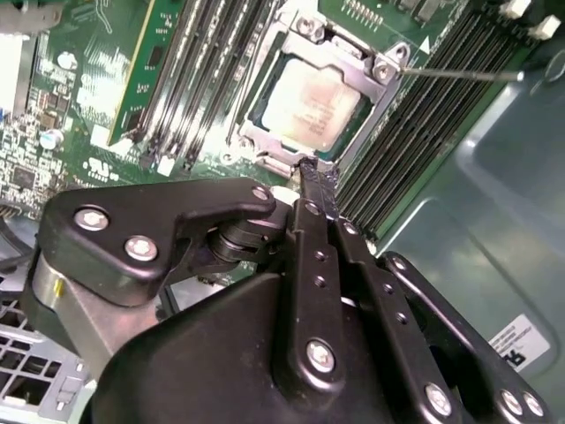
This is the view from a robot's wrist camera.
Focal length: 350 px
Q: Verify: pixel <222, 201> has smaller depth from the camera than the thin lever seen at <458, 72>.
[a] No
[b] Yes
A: [b]
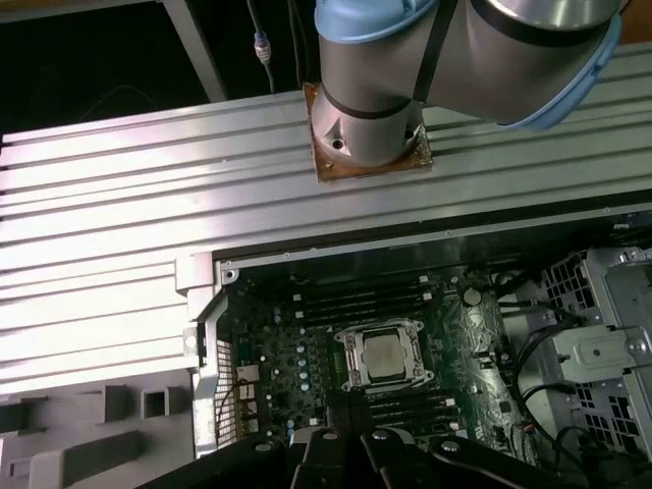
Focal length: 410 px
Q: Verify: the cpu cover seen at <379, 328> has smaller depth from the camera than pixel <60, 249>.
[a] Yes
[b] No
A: [a]
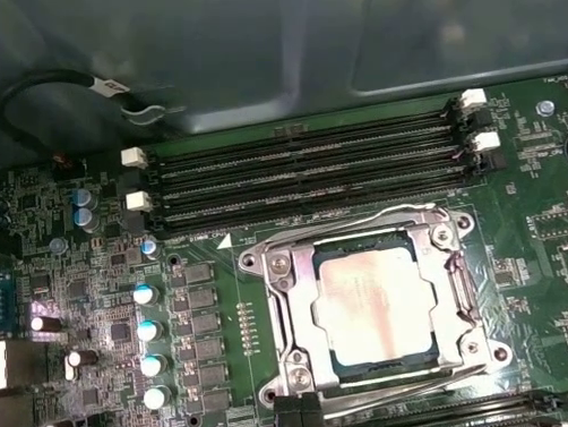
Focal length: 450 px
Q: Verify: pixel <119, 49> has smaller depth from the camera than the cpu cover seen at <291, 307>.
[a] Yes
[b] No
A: [a]
